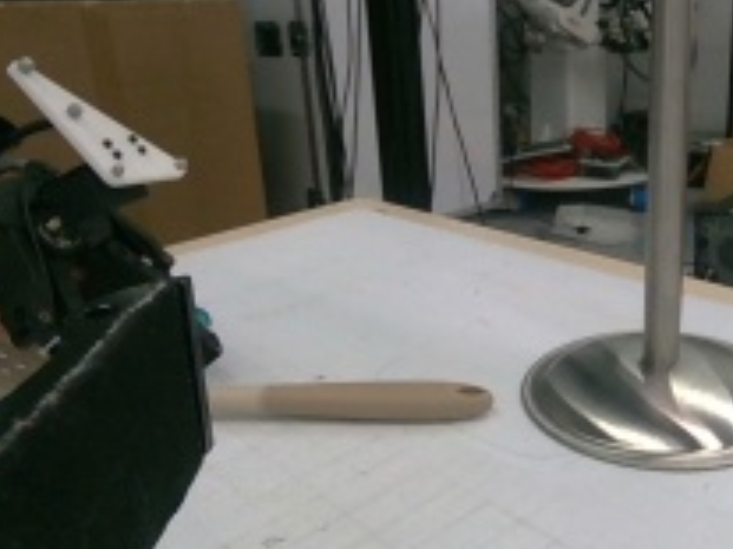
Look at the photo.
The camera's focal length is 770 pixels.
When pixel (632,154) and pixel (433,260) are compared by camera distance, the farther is pixel (632,154).
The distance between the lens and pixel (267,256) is 0.693 meters.
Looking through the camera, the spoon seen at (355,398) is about 0.405 meters away.
